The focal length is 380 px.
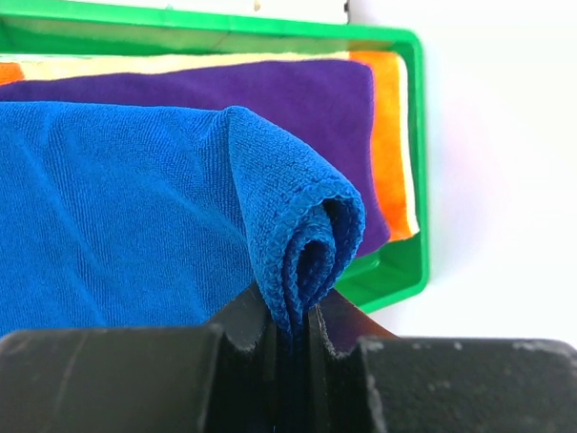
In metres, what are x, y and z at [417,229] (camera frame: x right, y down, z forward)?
(0.124, 0.012, 0.357)

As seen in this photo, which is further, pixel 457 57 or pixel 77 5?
pixel 457 57

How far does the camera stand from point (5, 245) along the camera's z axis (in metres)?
0.158

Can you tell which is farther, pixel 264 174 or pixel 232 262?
pixel 232 262

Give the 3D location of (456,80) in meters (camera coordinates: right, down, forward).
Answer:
(0.148, -0.120, 0.326)

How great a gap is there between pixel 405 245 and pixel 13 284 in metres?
0.320

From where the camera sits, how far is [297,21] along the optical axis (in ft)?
0.894

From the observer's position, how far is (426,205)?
1.186ft

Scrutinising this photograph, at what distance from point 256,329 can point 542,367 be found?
5.4cm

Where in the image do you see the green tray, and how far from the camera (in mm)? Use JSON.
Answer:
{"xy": [419, 175], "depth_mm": 352}

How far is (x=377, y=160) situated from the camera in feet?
1.142

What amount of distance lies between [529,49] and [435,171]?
12.4 centimetres

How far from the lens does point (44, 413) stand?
1.16 inches

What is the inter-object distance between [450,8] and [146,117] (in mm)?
291

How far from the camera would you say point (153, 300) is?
177 millimetres

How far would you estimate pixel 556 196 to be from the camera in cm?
27.3

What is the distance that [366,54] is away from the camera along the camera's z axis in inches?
12.97

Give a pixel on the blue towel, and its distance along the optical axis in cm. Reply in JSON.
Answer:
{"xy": [109, 203], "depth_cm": 16.9}

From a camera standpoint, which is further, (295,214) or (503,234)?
(503,234)
